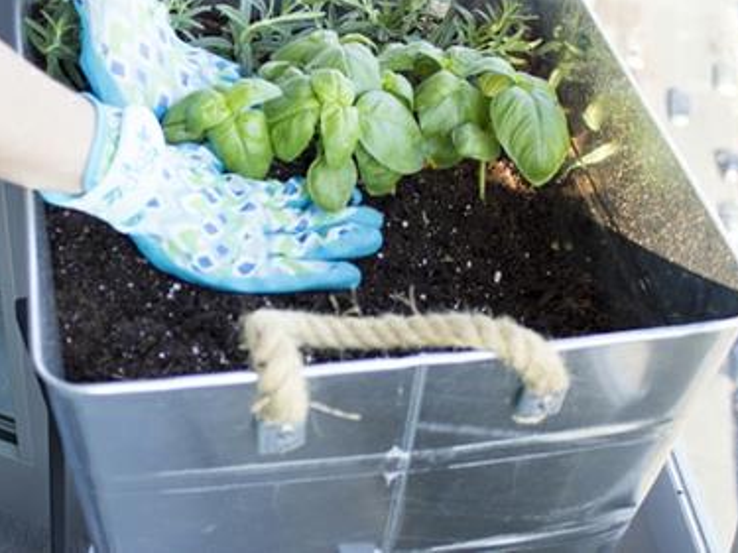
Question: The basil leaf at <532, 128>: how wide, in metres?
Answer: 0.05

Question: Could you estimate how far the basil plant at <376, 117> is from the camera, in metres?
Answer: 1.50

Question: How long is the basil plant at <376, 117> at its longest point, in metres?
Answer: 0.29

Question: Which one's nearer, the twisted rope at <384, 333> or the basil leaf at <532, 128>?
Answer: twisted rope

